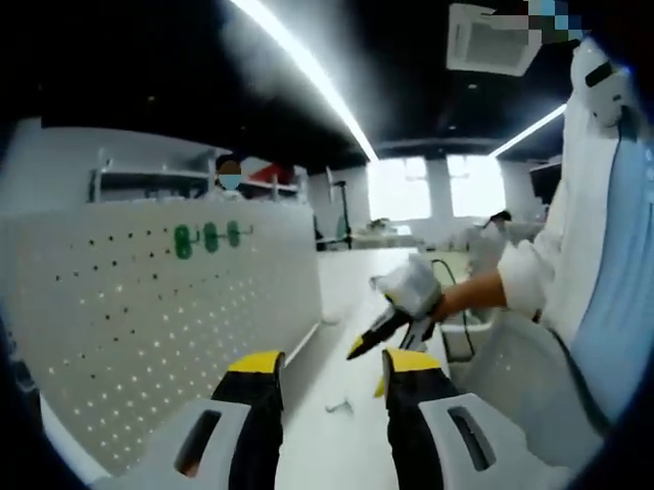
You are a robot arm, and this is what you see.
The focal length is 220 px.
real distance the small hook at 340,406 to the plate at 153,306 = 1.1 feet
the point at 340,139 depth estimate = 13.6 feet
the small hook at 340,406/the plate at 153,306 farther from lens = the small hook
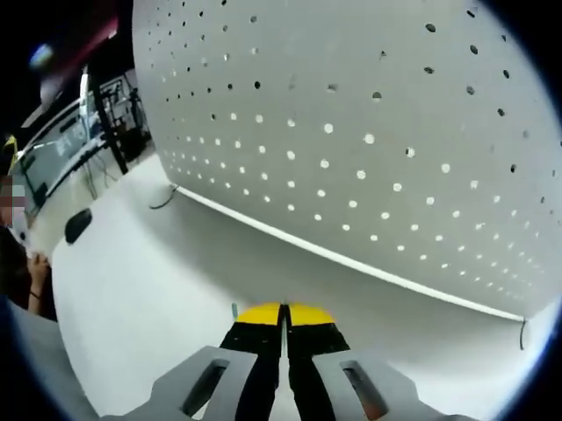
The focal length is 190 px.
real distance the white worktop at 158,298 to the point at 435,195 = 0.8 feet
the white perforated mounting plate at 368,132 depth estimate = 0.3 feet
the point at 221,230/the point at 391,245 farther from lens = the point at 221,230
